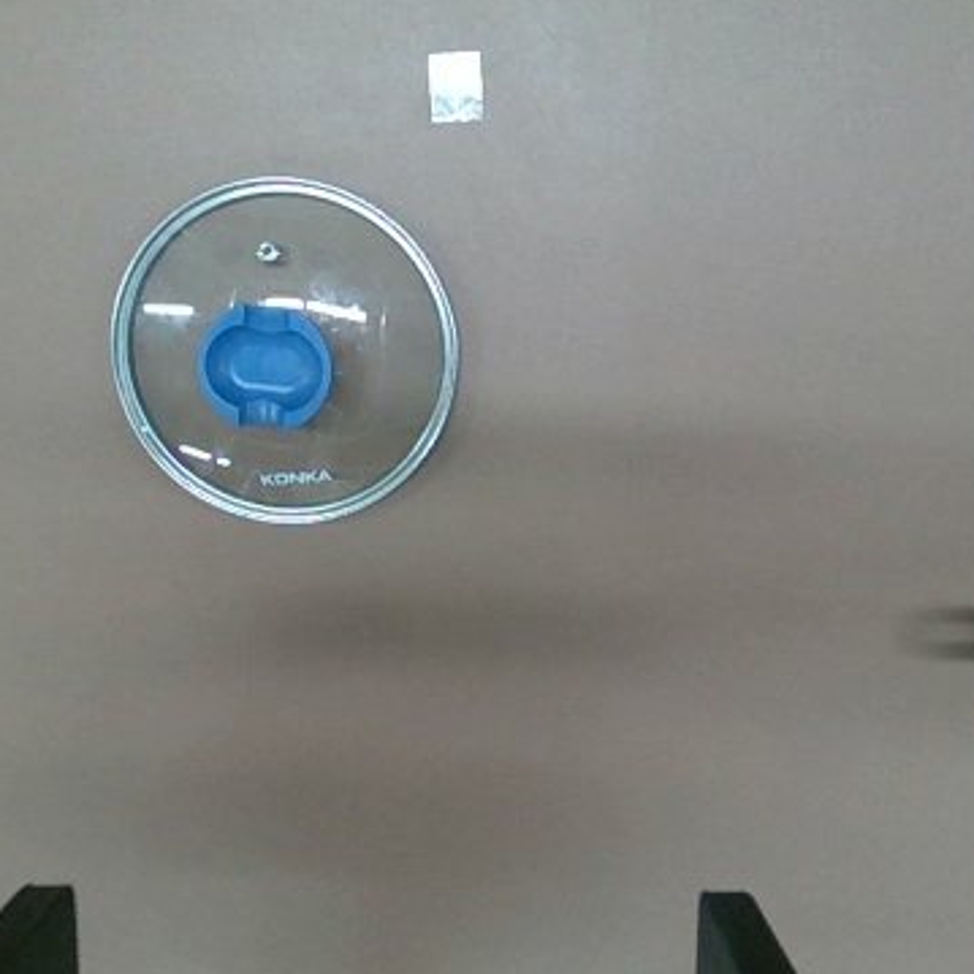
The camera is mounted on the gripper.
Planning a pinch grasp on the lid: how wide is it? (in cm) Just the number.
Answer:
17
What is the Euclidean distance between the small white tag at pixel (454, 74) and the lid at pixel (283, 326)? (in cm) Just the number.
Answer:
14
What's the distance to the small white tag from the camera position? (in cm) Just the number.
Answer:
49
